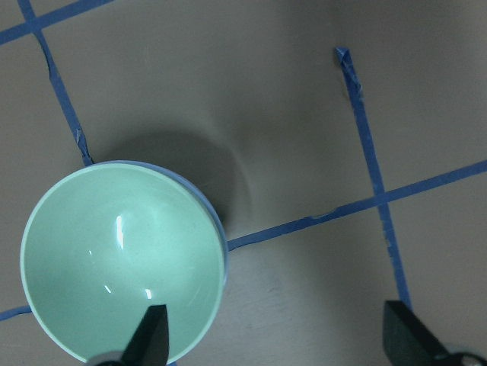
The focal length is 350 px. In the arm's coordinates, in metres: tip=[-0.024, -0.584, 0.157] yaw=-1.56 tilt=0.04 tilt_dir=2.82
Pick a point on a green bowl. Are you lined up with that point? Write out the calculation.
Green bowl: at (124, 238)
Where the gripper would land: (262, 218)
Gap right in the picture ~ -0.125 m
Gap up in the picture ~ -0.013 m
Picture right, in the arm's axes = (cos(yaw), sin(yaw)) = (cos(-1.56), sin(-1.56)) = (0.011, -1.000)
Picture up, in the arm's axes = (-sin(yaw), cos(yaw)) = (1.000, 0.011)
Move = gap right * picture right + gap up * picture up = -0.125 * (0.011, -1.000) + (-0.013) * (1.000, 0.011) = (-0.014, 0.125) m
Target = tip + move = (-0.024, -0.584) + (-0.014, 0.125) = (-0.038, -0.459) m
Distance to move = sqrt((-0.014)**2 + 0.125**2) = 0.126 m
Lined up (within 0.02 m)? 0.126 >= 0.02, so no
